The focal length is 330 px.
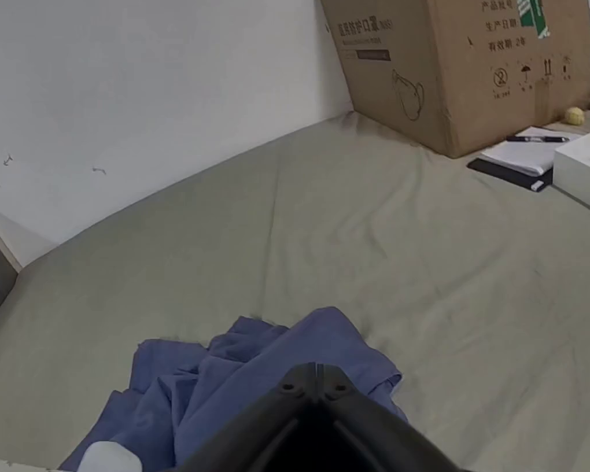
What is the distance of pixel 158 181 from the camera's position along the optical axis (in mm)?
1095

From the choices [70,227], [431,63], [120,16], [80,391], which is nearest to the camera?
[80,391]

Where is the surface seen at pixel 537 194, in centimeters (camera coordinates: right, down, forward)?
(38.4, -6.6, 42.8)

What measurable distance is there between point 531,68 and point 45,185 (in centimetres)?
151.4

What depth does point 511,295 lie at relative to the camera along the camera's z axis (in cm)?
31.4

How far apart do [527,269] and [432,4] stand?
0.461 m

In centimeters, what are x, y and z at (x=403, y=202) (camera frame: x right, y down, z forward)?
(18.2, -5.7, 53.3)

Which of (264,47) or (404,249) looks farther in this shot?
(264,47)

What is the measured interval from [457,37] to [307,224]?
44.6 centimetres

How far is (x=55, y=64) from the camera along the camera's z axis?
0.809 meters

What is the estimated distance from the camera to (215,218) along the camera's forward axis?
2.381 ft

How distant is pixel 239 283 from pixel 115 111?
83.3 cm

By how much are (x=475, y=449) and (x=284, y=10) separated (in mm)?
1161

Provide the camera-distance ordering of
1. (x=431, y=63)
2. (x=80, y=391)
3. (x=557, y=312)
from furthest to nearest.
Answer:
(x=431, y=63) → (x=80, y=391) → (x=557, y=312)

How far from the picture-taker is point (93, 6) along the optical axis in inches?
29.72

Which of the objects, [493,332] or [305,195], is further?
[305,195]

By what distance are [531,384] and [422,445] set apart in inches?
10.50

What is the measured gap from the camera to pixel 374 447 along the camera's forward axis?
0.064m

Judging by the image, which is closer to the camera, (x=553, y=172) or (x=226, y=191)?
(x=553, y=172)

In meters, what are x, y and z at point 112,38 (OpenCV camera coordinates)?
(-0.591, -0.623, 0.826)

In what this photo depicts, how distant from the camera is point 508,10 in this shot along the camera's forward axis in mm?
455

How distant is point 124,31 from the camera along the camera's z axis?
826mm

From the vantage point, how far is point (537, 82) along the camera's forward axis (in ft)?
1.775
